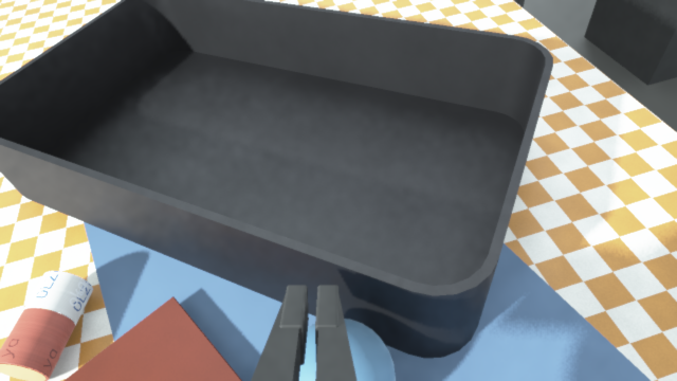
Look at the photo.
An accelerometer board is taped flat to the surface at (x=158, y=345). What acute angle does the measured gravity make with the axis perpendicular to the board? about 0°
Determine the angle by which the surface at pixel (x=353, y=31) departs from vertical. about 0°
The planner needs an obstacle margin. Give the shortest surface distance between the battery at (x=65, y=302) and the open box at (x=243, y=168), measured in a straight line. about 4cm
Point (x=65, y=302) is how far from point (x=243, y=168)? about 13cm
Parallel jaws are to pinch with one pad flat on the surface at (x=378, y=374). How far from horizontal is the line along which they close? about 41°
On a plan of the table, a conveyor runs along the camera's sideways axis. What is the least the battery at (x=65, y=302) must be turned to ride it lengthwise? about 85°
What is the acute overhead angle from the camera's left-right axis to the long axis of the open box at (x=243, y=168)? about 25°
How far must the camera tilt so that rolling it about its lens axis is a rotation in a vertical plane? about 48°
